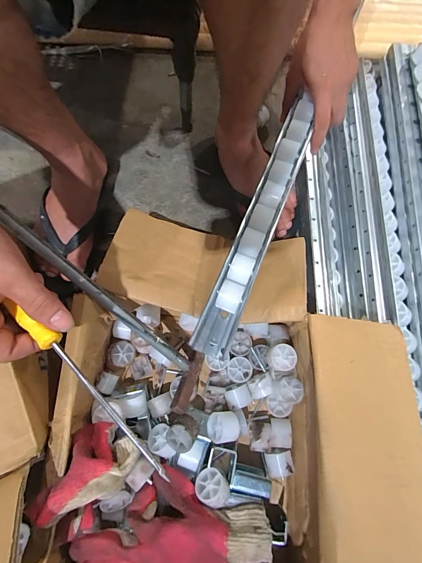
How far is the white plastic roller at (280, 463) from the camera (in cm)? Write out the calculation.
Edges: (264, 465), (293, 465)
Actual size ≈ 3.8 cm
Apparent size = 293 - 264 = 29 px
Focal length ≈ 290 px
Depth = focal length * actual size / apparent size = 290 * 3.8 / 29 = 38.0 cm
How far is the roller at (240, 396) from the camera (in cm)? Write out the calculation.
Edges: (226, 402), (250, 392)
Actual size ≈ 3.6 cm
Apparent size = sqrt((250 - 226)^2 + (402 - 392)^2) = 26 px
Depth = focal length * actual size / apparent size = 290 * 3.6 / 26 = 40.2 cm
